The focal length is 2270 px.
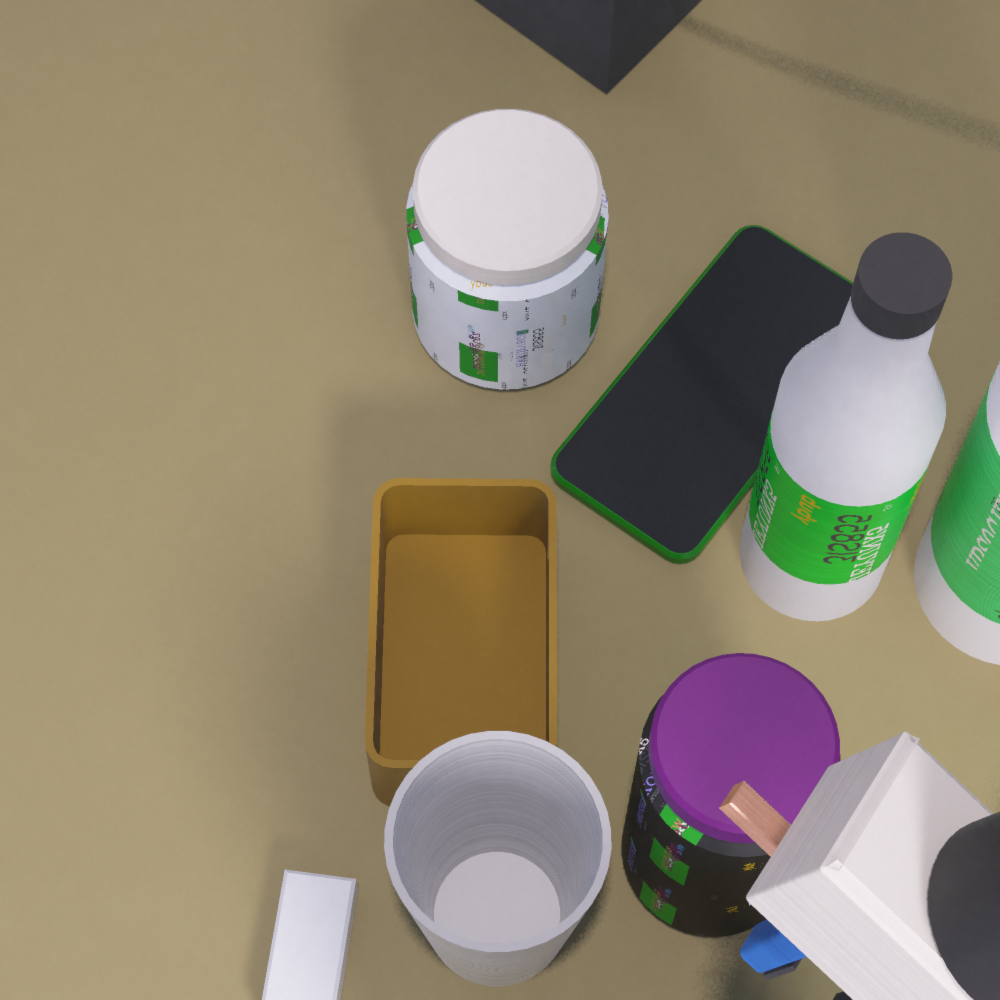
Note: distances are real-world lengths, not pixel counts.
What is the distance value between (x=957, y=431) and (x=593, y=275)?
0.17m

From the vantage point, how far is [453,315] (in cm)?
91.3

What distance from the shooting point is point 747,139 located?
40.05 inches

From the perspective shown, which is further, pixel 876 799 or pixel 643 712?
pixel 643 712

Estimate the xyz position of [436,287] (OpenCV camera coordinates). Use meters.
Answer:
(-0.025, -0.085, 0.902)

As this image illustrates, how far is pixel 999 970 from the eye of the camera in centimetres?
53.8

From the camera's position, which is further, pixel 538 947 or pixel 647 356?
pixel 647 356

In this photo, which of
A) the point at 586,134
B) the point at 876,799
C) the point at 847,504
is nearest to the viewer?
the point at 876,799

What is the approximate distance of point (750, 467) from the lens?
0.94 m

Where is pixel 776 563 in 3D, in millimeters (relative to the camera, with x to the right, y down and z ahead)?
(108, 25, 888)

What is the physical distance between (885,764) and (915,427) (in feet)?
0.77

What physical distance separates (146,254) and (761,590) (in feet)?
1.01

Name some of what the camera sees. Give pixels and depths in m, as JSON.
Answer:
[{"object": "jar", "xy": [506, 248], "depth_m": 0.876}, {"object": "cup", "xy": [497, 852], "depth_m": 0.879}]

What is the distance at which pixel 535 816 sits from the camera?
0.84 metres

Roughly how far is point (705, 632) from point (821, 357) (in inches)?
6.91

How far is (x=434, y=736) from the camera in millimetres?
899

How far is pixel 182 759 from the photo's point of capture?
898 millimetres

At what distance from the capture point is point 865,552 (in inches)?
33.90
